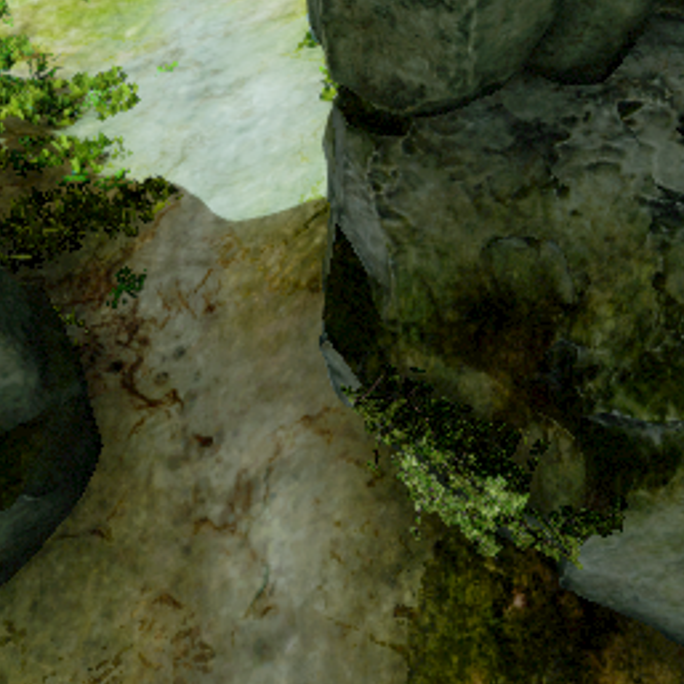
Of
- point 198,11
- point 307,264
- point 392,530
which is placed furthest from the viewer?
point 198,11

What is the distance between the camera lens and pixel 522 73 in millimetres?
5640

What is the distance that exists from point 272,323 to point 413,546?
3.52m

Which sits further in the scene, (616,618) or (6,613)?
(6,613)

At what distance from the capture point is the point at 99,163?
47.4 feet

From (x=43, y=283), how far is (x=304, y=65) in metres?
5.63

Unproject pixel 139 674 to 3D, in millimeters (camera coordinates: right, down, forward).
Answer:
(-2327, 3717, 10577)

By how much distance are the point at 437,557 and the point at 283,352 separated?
10.8ft

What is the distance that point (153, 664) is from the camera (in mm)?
10607

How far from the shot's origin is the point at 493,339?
277 inches

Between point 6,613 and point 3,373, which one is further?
point 6,613

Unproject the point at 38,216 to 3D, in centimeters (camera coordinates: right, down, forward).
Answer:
(-492, -210, 1369)

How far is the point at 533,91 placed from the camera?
227 inches

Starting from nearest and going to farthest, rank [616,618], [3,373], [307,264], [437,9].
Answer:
[437,9] < [616,618] < [3,373] < [307,264]

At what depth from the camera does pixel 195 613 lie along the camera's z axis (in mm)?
10725

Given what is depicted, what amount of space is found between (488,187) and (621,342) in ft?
5.24

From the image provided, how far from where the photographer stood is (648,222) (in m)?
6.29

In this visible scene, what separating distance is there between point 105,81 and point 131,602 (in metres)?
10.5

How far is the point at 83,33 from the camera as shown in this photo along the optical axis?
65.6 feet

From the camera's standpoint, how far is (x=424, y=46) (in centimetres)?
458

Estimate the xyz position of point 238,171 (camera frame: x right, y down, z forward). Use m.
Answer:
(-1.58, -2.65, 12.74)

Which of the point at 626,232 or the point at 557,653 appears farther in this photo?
the point at 557,653

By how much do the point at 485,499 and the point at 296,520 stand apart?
328 centimetres
